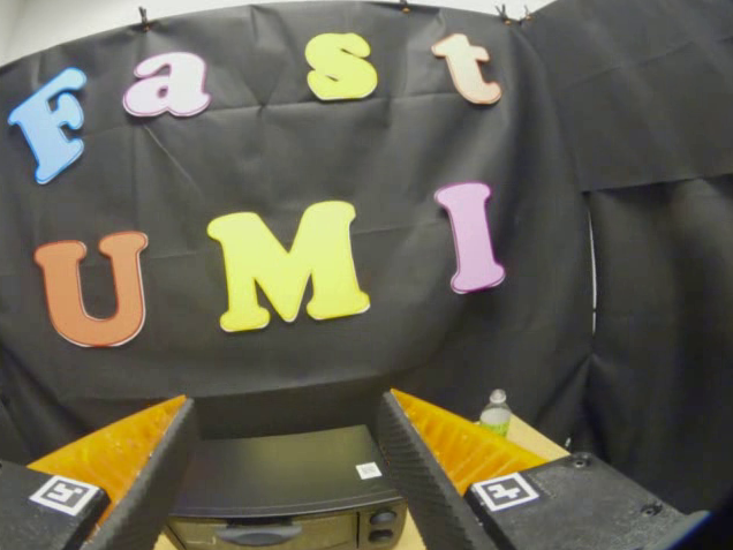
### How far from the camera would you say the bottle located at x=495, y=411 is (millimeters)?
Approximately 640 mm.

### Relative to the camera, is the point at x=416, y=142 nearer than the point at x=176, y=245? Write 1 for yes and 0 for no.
0

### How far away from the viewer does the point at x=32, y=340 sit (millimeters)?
Approximately 617 mm.

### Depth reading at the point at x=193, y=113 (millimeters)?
Approximately 772 mm.

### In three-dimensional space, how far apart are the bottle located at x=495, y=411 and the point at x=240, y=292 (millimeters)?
Approximately 619 mm.

